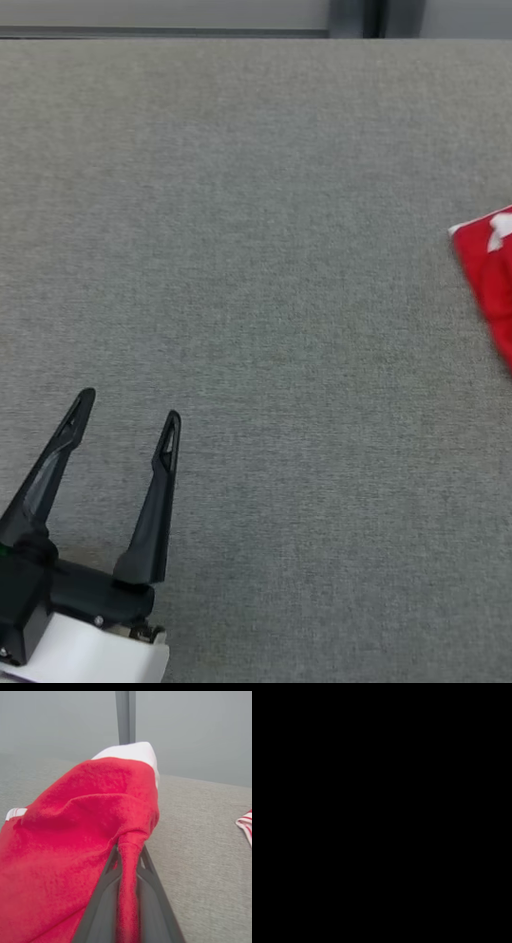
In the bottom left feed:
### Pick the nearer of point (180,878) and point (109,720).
Point (180,878).

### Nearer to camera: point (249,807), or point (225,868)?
Point (225,868).

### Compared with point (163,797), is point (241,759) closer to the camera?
Nope.

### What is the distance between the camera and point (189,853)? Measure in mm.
Approx. 174mm.

